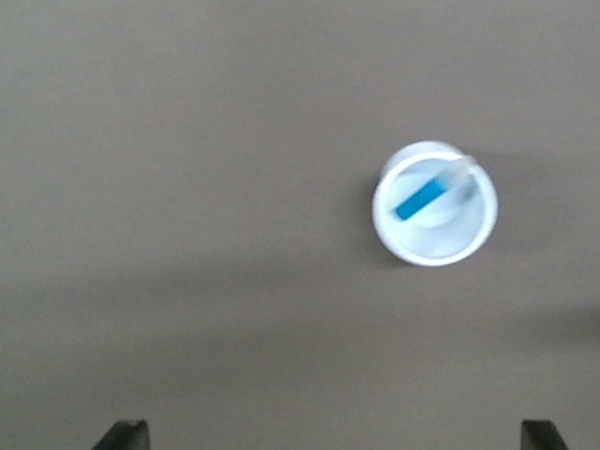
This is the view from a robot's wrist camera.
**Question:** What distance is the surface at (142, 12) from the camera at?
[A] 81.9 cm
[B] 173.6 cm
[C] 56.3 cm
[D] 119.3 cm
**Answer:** [C]

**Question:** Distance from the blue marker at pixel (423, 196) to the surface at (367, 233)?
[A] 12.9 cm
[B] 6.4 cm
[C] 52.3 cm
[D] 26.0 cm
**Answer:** [B]

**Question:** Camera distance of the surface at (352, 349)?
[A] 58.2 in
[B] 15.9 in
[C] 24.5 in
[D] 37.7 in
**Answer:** [C]

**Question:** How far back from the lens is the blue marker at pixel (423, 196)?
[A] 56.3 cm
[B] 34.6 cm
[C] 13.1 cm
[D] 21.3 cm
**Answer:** [A]

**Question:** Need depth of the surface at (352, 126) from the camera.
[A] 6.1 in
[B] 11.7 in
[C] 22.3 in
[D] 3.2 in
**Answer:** [C]

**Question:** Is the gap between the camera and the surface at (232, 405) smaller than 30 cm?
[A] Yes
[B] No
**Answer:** [B]

